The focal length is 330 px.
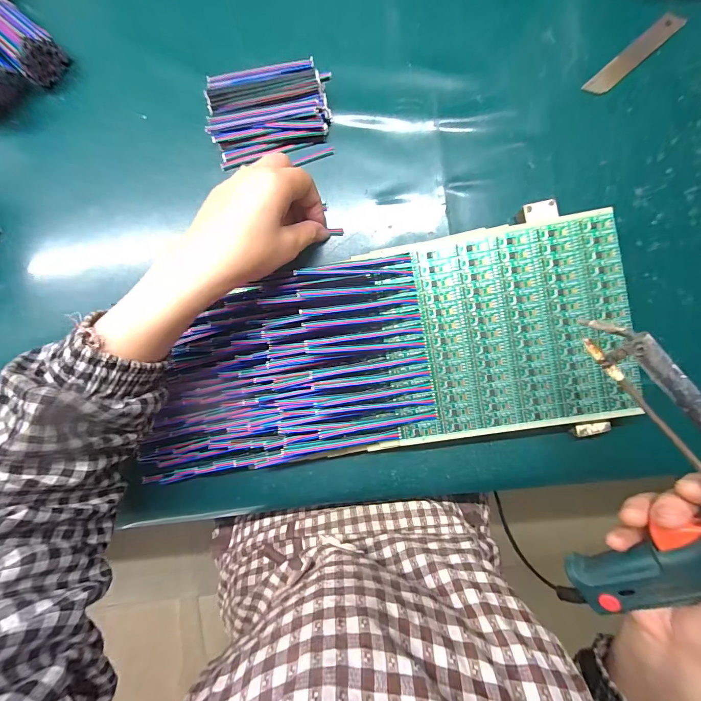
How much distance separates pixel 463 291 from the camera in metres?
0.275

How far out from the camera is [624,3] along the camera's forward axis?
295 millimetres

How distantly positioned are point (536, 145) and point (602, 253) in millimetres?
115

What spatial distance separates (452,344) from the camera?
0.276 metres

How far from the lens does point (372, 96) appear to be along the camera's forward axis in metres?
0.302

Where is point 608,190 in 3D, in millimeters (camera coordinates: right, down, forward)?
(228, -141, 292)

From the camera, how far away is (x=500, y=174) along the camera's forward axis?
29.7 cm

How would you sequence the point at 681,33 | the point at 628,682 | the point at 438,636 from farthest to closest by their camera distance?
the point at 681,33 → the point at 628,682 → the point at 438,636

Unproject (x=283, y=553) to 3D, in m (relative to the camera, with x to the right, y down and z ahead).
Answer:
(-0.066, 0.201, 0.328)

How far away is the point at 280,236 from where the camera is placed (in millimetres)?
240

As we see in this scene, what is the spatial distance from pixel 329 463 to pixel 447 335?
154mm

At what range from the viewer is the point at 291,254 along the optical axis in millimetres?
254

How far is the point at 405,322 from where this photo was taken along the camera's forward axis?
0.278 meters

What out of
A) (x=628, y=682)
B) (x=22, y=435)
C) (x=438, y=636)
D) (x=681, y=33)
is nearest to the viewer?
(x=22, y=435)

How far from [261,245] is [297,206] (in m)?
0.085

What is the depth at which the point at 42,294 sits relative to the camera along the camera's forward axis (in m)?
0.325

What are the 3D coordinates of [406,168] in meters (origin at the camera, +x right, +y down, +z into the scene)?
(0.051, -0.165, 0.299)

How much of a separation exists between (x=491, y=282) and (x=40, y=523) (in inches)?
13.69

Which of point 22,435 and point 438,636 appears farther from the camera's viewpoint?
point 438,636

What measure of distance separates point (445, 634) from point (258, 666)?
4.39 inches

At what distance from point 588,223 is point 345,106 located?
234mm

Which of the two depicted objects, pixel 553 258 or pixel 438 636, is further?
pixel 553 258

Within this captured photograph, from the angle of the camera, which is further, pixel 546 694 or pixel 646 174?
pixel 646 174
